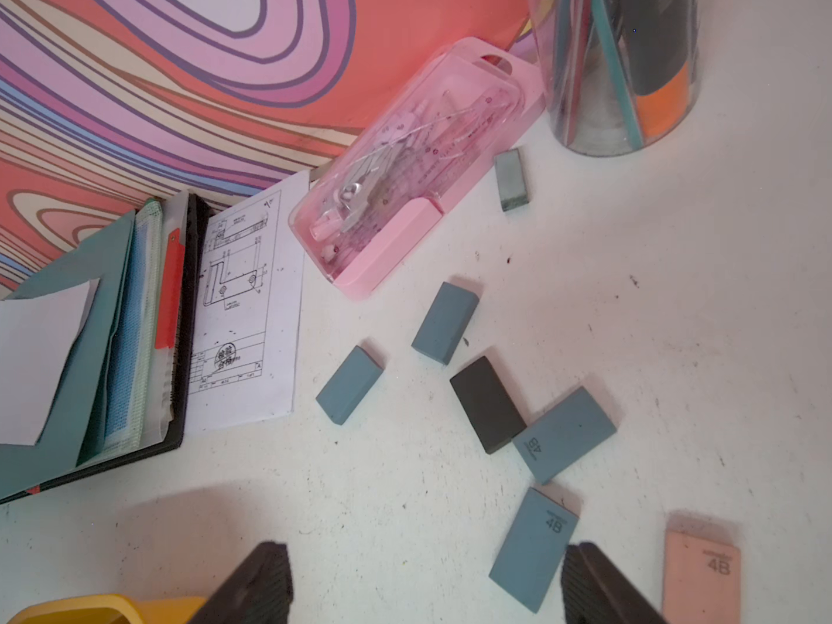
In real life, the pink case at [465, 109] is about 20.6 centimeters long.
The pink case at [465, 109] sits 29.0 centimeters from the camera.
